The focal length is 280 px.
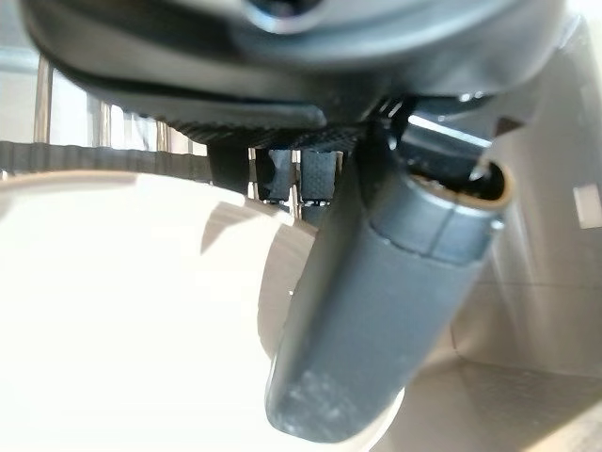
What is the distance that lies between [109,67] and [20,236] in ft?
0.36

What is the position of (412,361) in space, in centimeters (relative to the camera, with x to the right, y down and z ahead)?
(2.3, 2.8, 6.6)

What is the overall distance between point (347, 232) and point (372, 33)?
32 mm

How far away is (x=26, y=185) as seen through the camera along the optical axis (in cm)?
10.3

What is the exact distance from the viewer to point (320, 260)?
64 millimetres

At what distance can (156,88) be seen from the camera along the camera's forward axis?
0.05m

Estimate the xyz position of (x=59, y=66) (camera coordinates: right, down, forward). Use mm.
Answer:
(-41, -28, 45)

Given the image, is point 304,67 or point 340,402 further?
point 340,402

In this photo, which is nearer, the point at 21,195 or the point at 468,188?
the point at 468,188

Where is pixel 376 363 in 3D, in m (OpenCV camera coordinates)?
(0.014, 0.029, 0.066)

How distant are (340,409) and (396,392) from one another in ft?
0.05

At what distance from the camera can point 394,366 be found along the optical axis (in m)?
0.07

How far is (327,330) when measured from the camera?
0.206 feet

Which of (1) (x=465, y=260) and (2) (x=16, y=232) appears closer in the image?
(1) (x=465, y=260)

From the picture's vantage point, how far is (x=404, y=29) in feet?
0.13

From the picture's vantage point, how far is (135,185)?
0.10 meters

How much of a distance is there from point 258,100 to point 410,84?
0.084 ft

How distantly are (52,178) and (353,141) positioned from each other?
11.0 cm

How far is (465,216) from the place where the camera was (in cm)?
4.7

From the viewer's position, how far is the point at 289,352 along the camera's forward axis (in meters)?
0.07

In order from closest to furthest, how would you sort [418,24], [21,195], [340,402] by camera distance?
1. [418,24]
2. [340,402]
3. [21,195]

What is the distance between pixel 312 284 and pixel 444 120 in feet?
0.14

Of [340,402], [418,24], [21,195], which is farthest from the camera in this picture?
[21,195]
